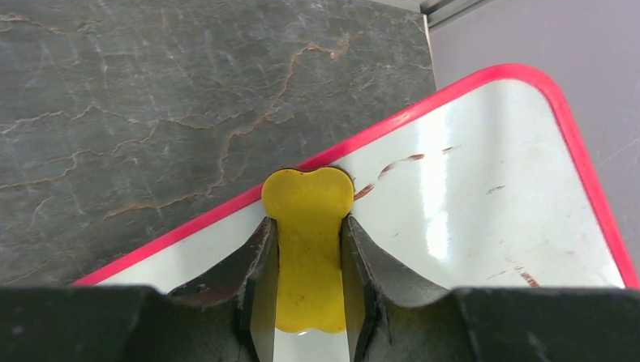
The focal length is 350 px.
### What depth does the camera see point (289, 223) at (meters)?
0.137 meters.

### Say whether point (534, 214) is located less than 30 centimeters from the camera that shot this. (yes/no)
Yes.

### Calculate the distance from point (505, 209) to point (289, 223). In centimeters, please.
9.2 centimeters.

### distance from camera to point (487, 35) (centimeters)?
41.5 centimeters.

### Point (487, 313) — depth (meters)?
0.033 meters.

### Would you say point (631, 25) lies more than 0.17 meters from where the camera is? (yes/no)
Yes.

